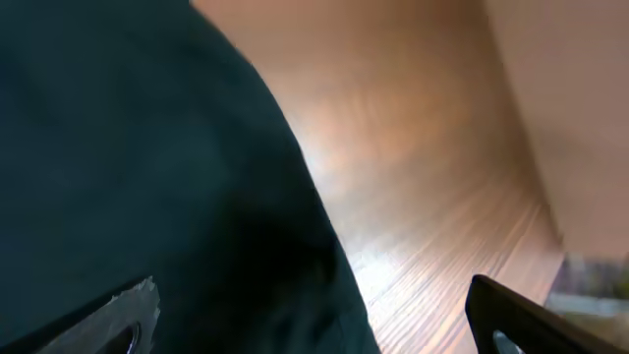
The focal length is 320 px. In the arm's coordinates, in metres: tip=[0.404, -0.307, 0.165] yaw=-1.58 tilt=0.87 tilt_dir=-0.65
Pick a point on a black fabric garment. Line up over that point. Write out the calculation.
Black fabric garment: at (158, 187)
Spot straight below the gripper: (178, 261)
Gap right in the image ~ -0.019 m
Gap up in the image ~ 0.053 m
Image right, in the arm's axes = (cos(yaw), sin(yaw)) = (cos(-1.58), sin(-1.58)) = (-0.009, -1.000)
Image up, in the arm's axes = (-sin(yaw), cos(yaw)) = (1.000, -0.009)
Move = gap right * image right + gap up * image up = -0.019 * (-0.009, -1.000) + 0.053 * (1.000, -0.009) = (0.053, 0.019) m
Goal = tip + move = (0.404, -0.307) + (0.053, 0.019) = (0.457, -0.288) m
Distance to move = sqrt(0.053**2 + 0.019**2) = 0.056 m
Lined up before the move (within 0.02 m)? 0.056 >= 0.02, so no
